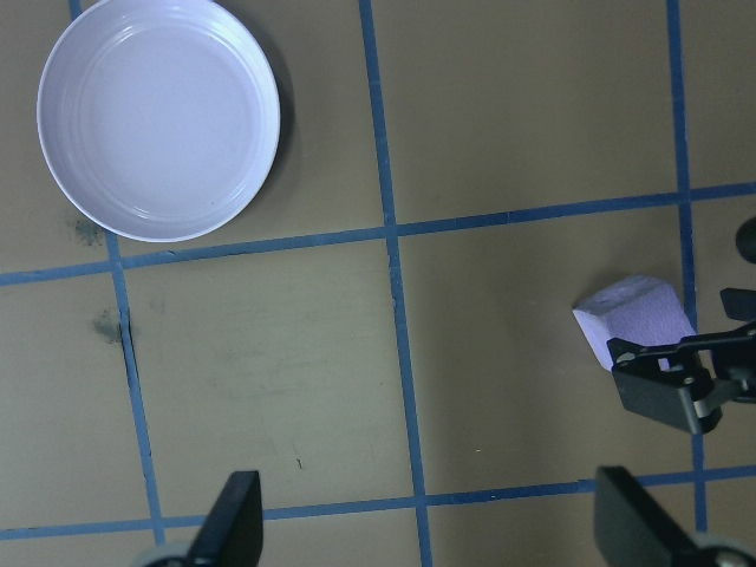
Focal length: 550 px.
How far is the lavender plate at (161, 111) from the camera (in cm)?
44.6
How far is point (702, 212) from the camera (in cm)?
44.2
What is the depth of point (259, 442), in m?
0.481
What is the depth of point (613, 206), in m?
0.445
